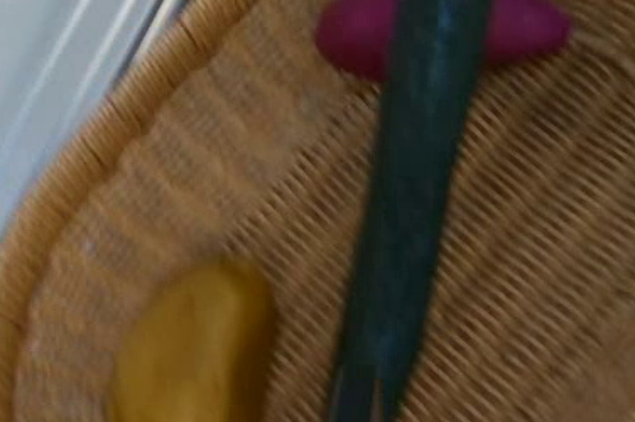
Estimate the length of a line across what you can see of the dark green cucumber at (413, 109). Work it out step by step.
Real size: about 3.3 cm
Edge pixels: (382, 103), (463, 119)
Apparent size = sqrt((463 - 382)^2 + (119 - 103)^2) = 83 px
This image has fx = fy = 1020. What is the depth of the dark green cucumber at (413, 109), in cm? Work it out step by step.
Distance from the camera = focal length * real size / apparent size = 1020 * 3.3 / 83 = 40.6 cm
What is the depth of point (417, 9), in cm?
40.5
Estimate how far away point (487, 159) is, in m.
0.458
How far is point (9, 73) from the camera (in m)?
0.577
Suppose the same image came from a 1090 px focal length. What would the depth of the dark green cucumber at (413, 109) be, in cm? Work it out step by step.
Distance from the camera = focal length * real size / apparent size = 1090 * 3.3 / 83 = 43.3 cm
